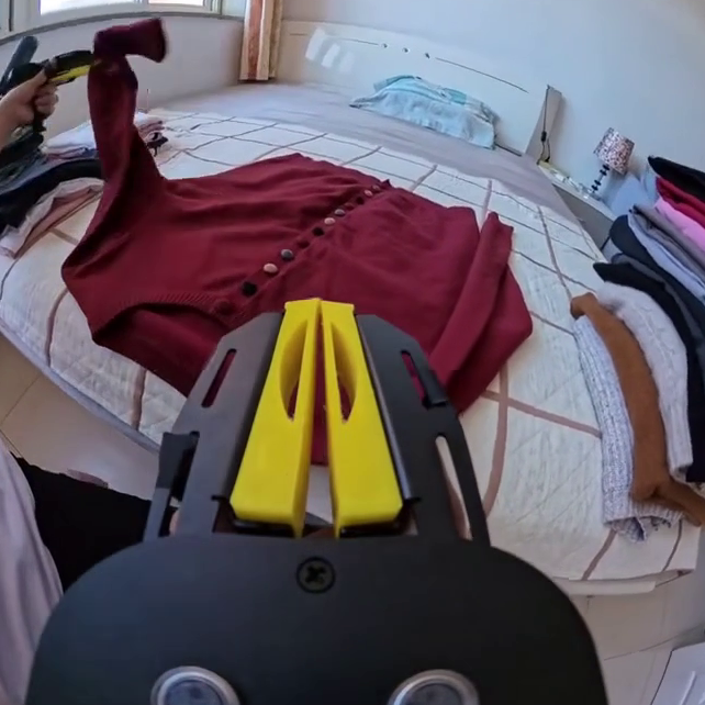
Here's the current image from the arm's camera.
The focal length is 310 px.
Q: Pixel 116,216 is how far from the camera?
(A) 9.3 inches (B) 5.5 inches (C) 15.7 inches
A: C
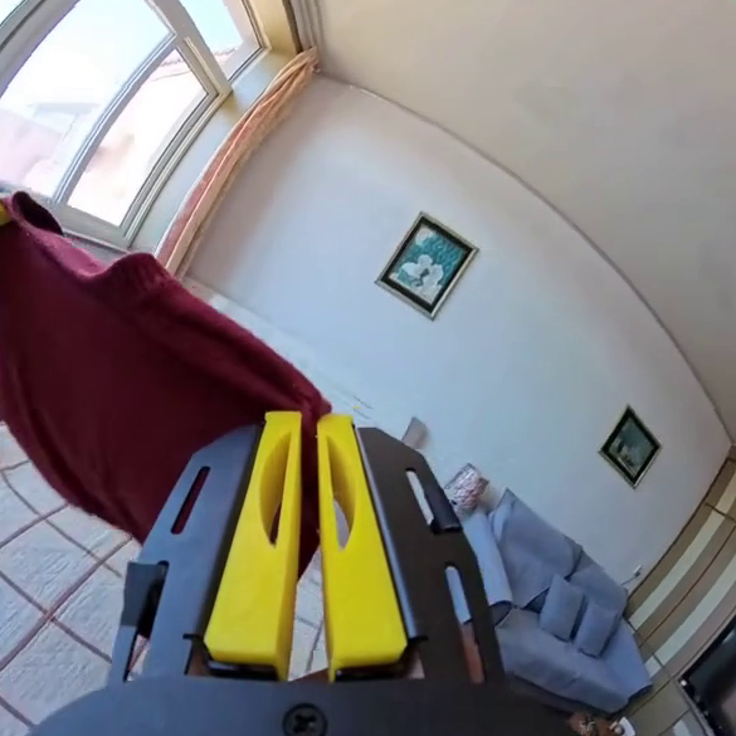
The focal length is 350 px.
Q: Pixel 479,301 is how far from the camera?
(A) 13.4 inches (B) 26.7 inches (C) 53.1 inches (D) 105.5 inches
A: D
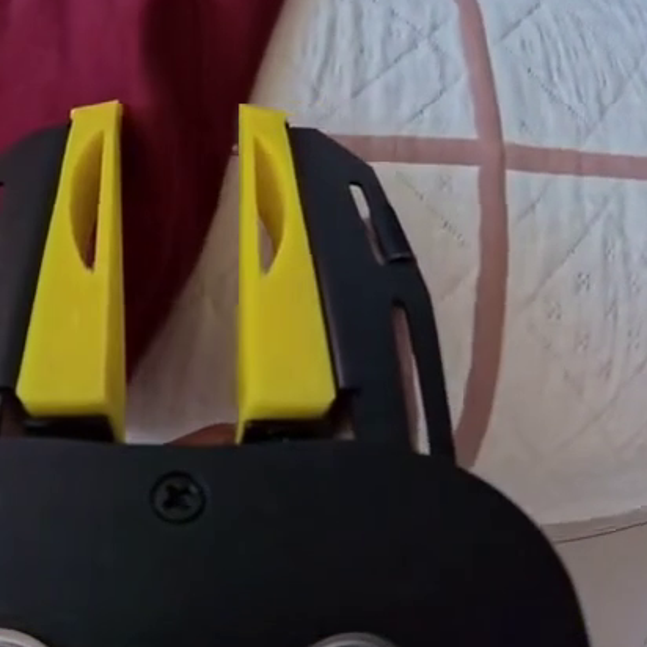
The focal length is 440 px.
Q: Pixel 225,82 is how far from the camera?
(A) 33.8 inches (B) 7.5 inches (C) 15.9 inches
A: B
